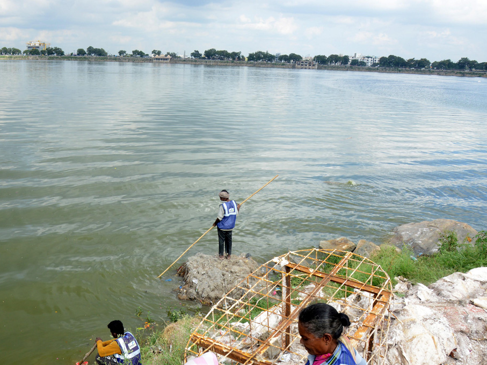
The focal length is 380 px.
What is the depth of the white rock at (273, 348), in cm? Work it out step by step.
Opposite edges: (281, 335), (265, 357)
Physical size ≈ 38.2 cm
Size in pixels = sqrt((281 - 265)^2 + (357 - 335)^2) = 27 px
Depth = focal length * physical size / size in pixels = 380 * 38.2 / 27 = 537.6 cm
